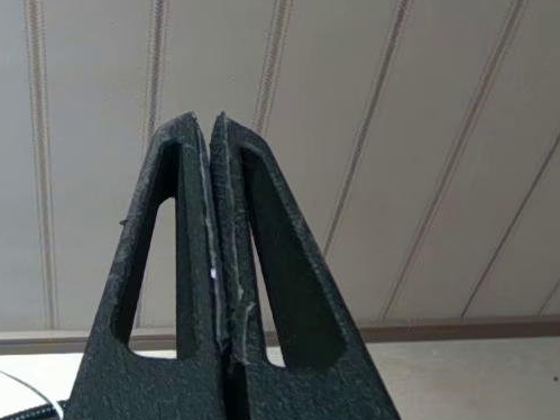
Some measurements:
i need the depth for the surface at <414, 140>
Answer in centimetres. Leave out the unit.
96.2
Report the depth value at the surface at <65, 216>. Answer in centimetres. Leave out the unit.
95.1
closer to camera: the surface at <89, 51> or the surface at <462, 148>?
surface at <89, 51>
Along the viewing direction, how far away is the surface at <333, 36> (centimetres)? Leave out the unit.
82.1
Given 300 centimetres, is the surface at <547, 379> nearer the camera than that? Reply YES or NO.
YES.
